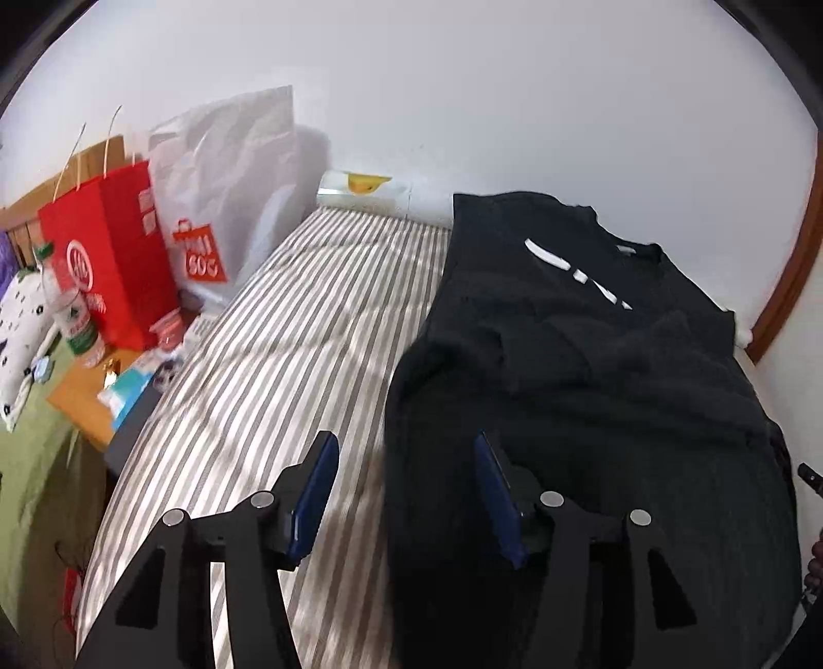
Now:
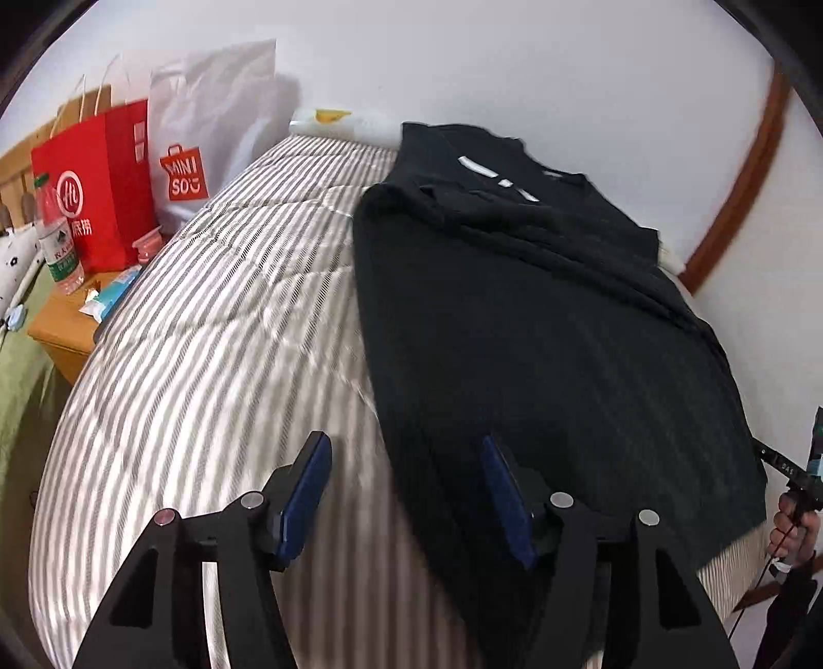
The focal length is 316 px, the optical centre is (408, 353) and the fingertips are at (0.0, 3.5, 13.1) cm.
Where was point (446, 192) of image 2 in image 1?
[516, 339]
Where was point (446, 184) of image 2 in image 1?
[513, 310]
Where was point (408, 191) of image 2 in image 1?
[465, 345]
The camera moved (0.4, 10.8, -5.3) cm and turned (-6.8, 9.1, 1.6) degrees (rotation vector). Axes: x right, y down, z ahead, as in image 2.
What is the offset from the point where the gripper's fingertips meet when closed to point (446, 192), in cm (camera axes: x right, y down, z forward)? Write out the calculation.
Same point in image 1: (516, 339)
Lens distortion: too large to triangulate
Depth ≈ 25.2 cm
Right of the camera ≈ 3.3 cm
Down from the camera ≈ -14.3 cm
From the fingertips = (right, down, depth) - fingertips = (3.3, -14.3, 25.2) - (0.0, 3.5, 13.1) = (3.3, -17.8, 12.1) cm
Is that point where the fingertips would close? no
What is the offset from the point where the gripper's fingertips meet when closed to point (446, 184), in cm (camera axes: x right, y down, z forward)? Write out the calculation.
Same point in image 1: (513, 310)
Lens distortion: too large to triangulate
Depth ≈ 29.1 cm
Right of the camera ≈ 4.0 cm
Down from the camera ≈ -17.5 cm
From the fingertips = (right, down, depth) - fingertips = (4.0, -17.5, 29.1) - (0.0, 3.5, 13.1) = (4.0, -21.0, 16.0) cm
Is that point where the fingertips would close? no
